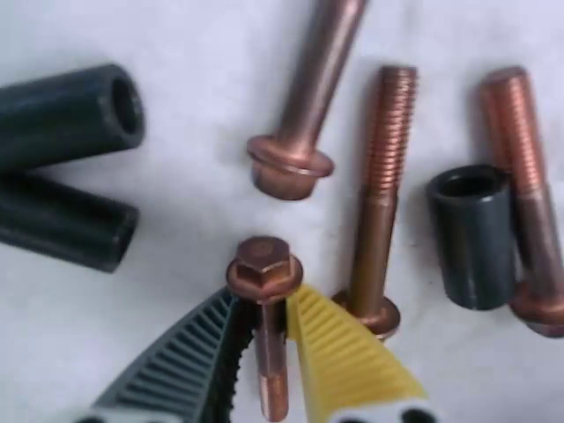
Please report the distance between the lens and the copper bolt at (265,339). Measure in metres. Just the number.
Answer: 0.115
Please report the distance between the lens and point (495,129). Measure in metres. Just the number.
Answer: 0.090
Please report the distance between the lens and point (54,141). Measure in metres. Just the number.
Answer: 0.081
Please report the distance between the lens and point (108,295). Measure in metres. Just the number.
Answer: 0.121
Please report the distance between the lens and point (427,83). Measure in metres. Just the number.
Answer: 0.088
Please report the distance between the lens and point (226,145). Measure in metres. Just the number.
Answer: 0.096
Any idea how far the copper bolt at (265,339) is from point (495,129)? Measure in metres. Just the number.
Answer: 0.080
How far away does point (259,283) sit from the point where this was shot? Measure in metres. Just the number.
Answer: 0.103
